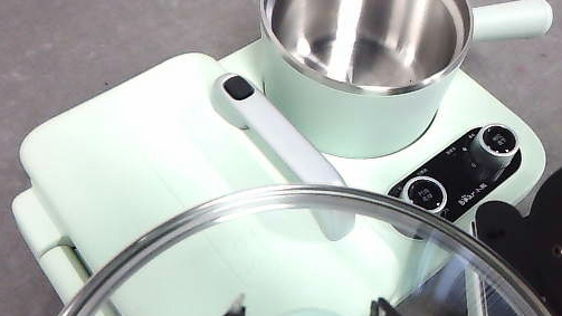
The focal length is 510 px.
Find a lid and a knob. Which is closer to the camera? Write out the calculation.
Lid: at (251, 249), depth ≈ 33.0 cm
Knob: at (495, 143), depth ≈ 40.6 cm
Depths: 33.0 < 40.6
Answer: lid
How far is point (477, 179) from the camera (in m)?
0.406
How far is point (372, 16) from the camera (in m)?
0.448
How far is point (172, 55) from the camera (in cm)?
52.7
